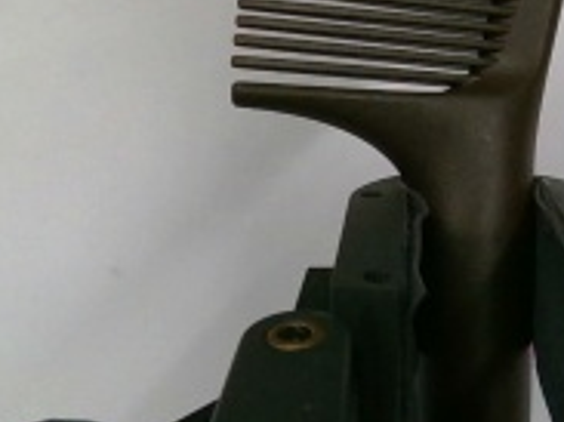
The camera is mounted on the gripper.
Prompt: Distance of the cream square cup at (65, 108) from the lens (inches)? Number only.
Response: Not in frame

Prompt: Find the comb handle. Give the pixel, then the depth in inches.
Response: (479, 235), 3.7 inches

